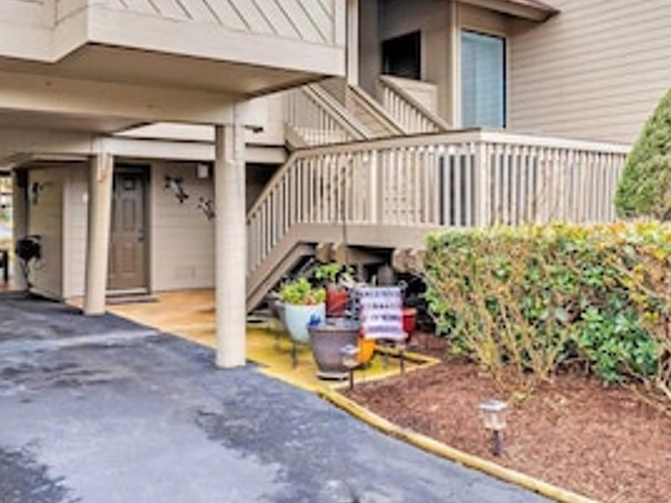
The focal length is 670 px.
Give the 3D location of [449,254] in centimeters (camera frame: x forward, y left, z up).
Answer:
(683, -105, -1)

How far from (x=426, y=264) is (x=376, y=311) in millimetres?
709

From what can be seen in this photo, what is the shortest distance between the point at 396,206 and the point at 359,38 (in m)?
6.00

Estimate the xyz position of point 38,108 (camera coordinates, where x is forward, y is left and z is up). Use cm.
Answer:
(565, 270, 130)

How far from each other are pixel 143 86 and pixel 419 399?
3.86m

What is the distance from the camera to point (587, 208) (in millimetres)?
8852

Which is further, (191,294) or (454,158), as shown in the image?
(191,294)

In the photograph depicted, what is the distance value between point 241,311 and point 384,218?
2.26 metres

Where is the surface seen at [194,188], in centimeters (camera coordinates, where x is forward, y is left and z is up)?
(1322, 292, 128)

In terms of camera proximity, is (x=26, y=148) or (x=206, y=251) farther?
(x=206, y=251)

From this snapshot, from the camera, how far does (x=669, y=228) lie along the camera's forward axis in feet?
18.7

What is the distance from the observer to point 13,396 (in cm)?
588

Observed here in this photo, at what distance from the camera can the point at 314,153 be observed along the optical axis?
9421 mm

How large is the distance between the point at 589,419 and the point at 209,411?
2.97 metres

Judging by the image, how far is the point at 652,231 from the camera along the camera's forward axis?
571 centimetres

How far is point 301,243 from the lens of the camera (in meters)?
9.49

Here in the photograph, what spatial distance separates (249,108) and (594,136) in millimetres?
7059

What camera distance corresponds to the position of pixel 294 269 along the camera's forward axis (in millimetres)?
9877

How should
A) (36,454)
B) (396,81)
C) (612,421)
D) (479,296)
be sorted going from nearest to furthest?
1. (36,454)
2. (612,421)
3. (479,296)
4. (396,81)

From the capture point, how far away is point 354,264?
8906mm

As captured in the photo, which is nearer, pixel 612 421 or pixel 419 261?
pixel 612 421

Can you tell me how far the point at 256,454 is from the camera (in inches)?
191

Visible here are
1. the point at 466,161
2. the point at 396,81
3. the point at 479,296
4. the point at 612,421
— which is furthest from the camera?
the point at 396,81
